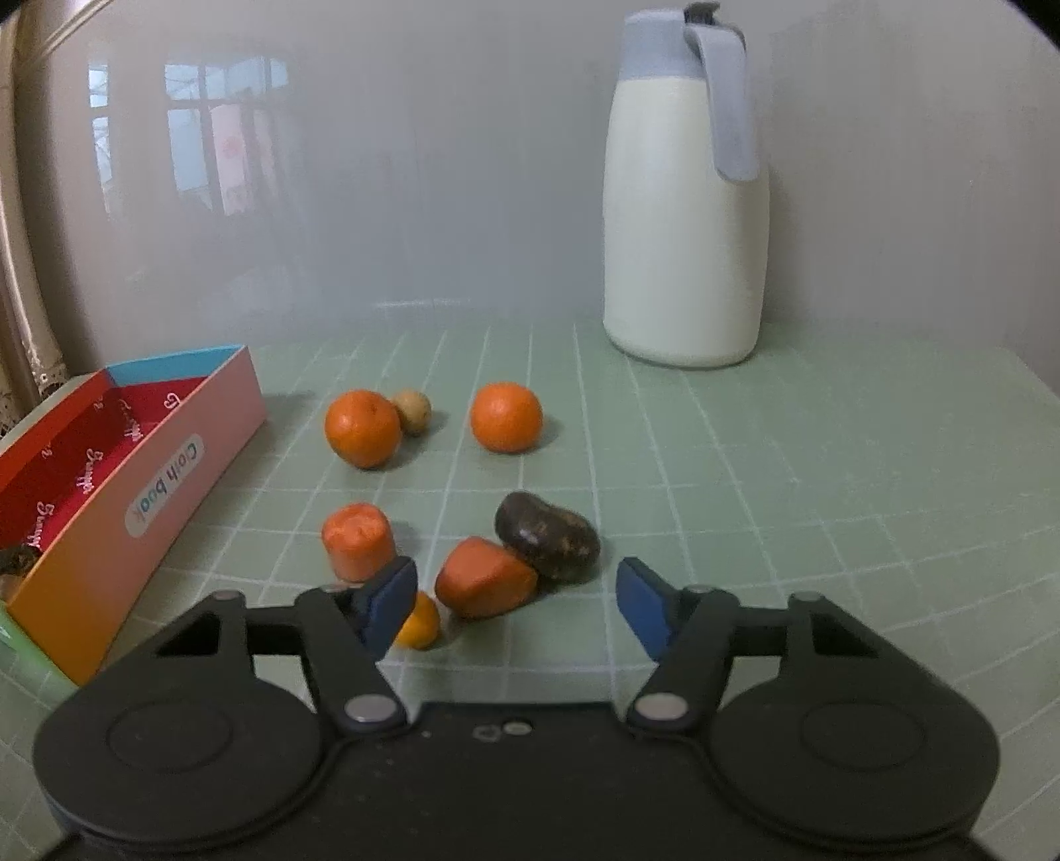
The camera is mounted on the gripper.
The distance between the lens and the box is eight inches.
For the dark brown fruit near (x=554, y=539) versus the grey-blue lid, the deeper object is the grey-blue lid.
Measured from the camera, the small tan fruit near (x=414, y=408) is eleven inches away.
